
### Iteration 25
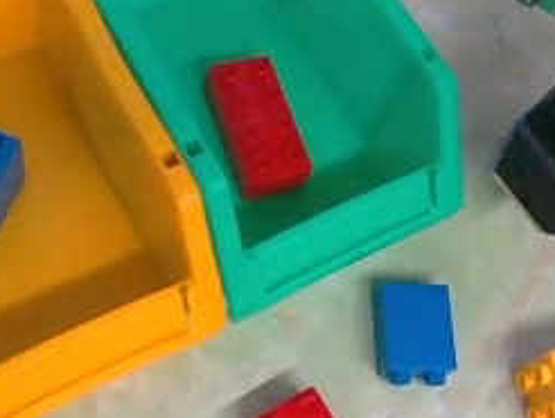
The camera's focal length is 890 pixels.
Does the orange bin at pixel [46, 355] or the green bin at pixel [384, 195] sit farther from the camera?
Of the orange bin at pixel [46, 355] and the green bin at pixel [384, 195], the camera is farther from the green bin.
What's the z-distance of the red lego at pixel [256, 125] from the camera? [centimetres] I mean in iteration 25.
The depth at the red lego at pixel [256, 125] is 40.9 centimeters.

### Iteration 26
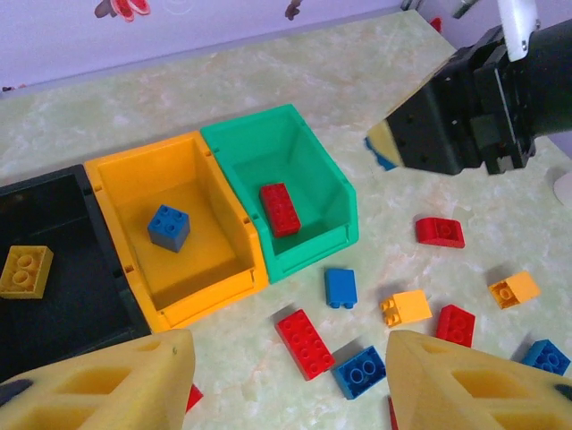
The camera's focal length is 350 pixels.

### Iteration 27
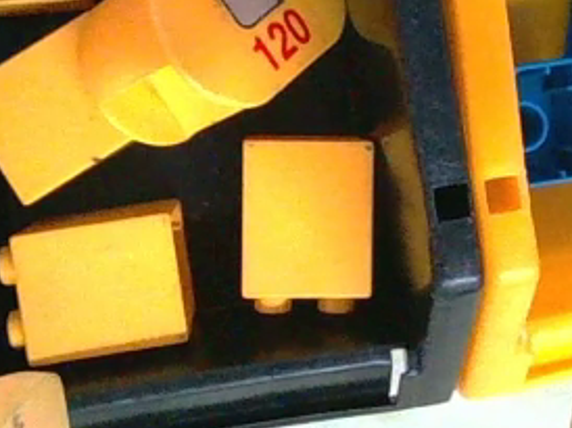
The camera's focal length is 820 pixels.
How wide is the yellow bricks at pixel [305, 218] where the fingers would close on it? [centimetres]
Side to side, the width of the yellow bricks at pixel [305, 218] is about 3.1 centimeters.
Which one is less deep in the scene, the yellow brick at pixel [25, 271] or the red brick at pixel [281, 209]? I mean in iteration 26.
When the yellow brick at pixel [25, 271] and the red brick at pixel [281, 209] are compared by distance to the camera, the closer is the yellow brick.
